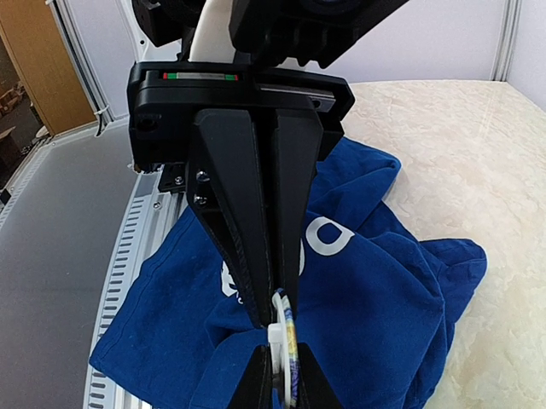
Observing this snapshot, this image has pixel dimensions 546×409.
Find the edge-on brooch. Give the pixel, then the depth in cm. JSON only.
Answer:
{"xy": [290, 341], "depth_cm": 8.3}

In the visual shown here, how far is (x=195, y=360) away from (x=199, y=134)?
20.7 centimetres

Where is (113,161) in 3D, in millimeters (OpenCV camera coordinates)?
(-292, -78, 464)

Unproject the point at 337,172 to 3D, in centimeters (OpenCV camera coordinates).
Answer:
(7.9, -4.1, 36.4)

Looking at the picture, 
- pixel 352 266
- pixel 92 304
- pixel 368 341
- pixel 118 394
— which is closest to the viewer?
pixel 368 341

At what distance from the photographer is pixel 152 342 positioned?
231 mm

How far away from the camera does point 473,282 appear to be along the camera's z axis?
0.215 meters

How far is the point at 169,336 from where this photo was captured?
23.6 centimetres

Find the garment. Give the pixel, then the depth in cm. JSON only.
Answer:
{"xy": [375, 281], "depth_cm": 16.6}

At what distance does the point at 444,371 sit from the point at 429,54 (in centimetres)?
65.9

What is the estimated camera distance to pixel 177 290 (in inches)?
10.54

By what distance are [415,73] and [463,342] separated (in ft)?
2.012

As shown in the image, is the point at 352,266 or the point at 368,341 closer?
the point at 368,341

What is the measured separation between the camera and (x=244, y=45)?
7.3 centimetres

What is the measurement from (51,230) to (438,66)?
2.848ft

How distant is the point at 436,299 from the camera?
0.149 m

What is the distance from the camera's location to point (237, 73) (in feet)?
0.346

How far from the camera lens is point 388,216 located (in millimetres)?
302
